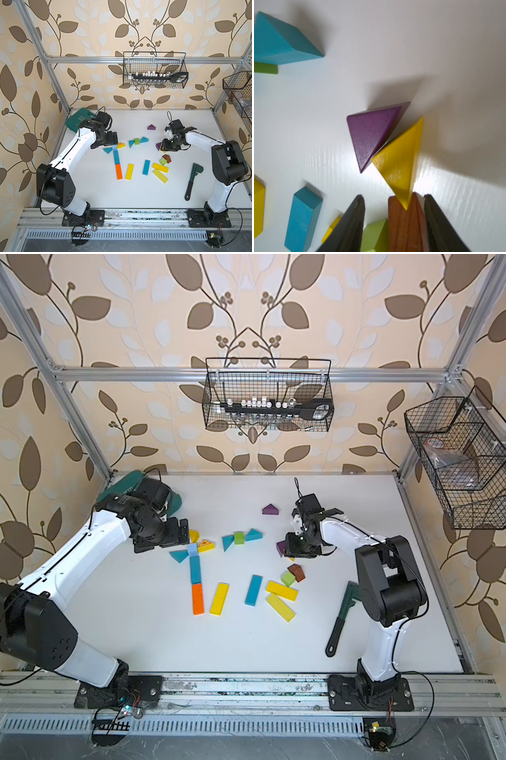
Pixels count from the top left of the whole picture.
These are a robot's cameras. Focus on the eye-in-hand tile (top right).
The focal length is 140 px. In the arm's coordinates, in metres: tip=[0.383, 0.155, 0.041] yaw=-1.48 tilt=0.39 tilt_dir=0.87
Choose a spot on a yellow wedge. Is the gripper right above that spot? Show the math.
Yellow wedge: at (400, 161)
Where the gripper would land: (394, 198)
Offset right in the image: about 0.003 m
Offset up in the image: about 0.027 m
Image right, in the arm's axes = (cos(yaw), sin(yaw)) = (cos(-1.48), sin(-1.48)) = (0.091, -0.996)
Image up, in the arm's axes = (-sin(yaw), cos(yaw)) = (0.996, 0.091)
Move = offset right * image right + offset up * image up = 0.003 * (0.091, -0.996) + 0.027 * (0.996, 0.091) = (0.027, -0.001) m
New position = tip + move = (0.383, 0.155) + (0.027, -0.001) = (0.410, 0.154) m
Distance to move = sqrt(0.027^2 + (-0.001)^2) = 0.027 m
Lined up (within 0.02 m)? 0.027 >= 0.02, so no
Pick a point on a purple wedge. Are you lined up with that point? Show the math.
Purple wedge: at (372, 133)
Where the gripper would land: (394, 198)
Offset right in the image: about -0.016 m
Offset up in the image: about 0.045 m
Image right, in the arm's axes = (cos(yaw), sin(yaw)) = (cos(-1.48), sin(-1.48)) = (0.091, -0.996)
Image up, in the arm's axes = (-sin(yaw), cos(yaw)) = (0.996, 0.091)
Move = offset right * image right + offset up * image up = -0.016 * (0.091, -0.996) + 0.045 * (0.996, 0.091) = (0.043, 0.020) m
New position = tip + move = (0.383, 0.155) + (0.043, 0.020) = (0.426, 0.175) m
Distance to move = sqrt(0.043^2 + 0.020^2) = 0.047 m
Lined up (within 0.02 m)? 0.047 >= 0.02, so no
